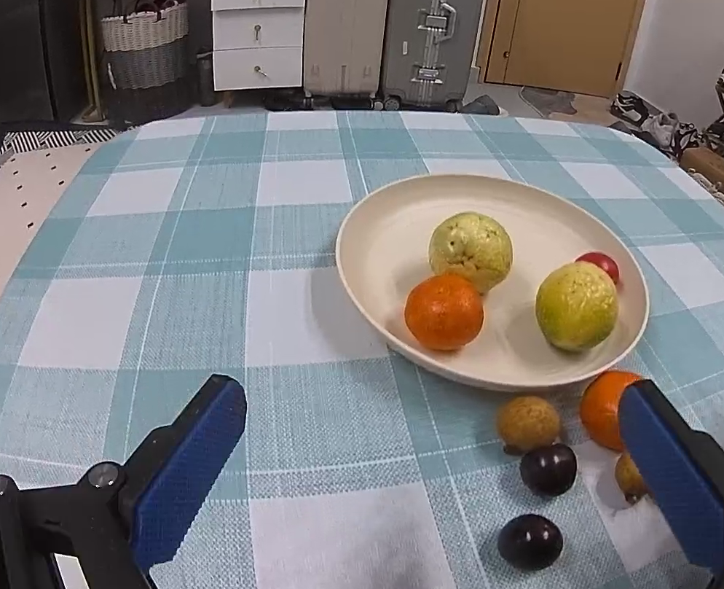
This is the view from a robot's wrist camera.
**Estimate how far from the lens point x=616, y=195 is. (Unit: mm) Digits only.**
385

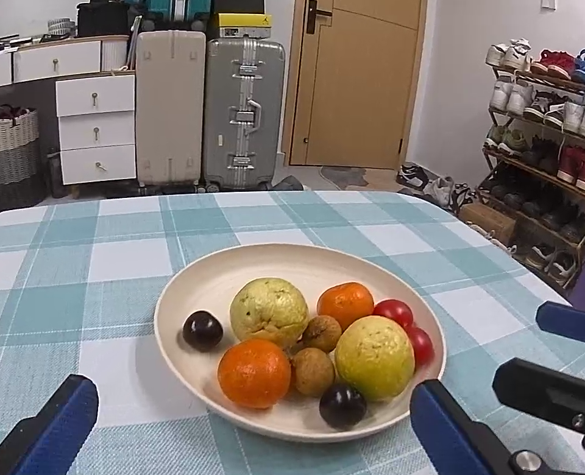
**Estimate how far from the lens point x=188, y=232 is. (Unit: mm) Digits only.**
393

